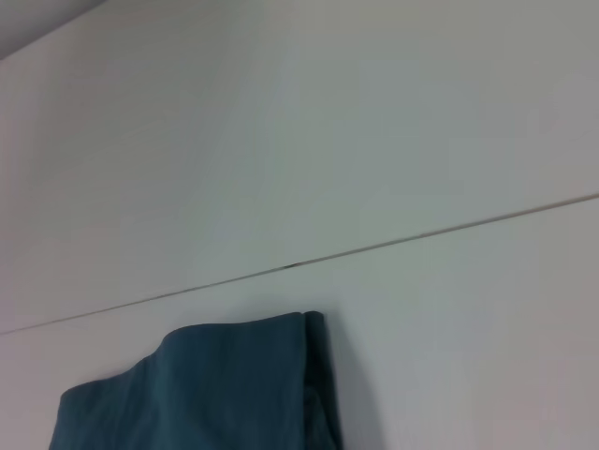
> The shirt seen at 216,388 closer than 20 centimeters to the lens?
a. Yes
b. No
b
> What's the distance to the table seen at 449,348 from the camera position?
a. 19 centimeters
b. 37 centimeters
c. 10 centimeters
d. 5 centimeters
b
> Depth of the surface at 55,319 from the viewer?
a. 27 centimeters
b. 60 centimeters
b
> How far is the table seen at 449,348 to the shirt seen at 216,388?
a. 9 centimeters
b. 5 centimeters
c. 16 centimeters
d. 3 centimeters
c
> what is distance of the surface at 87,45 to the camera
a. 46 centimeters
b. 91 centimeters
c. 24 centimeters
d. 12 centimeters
b
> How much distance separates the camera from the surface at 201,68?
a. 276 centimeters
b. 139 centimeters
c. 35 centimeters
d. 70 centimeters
d
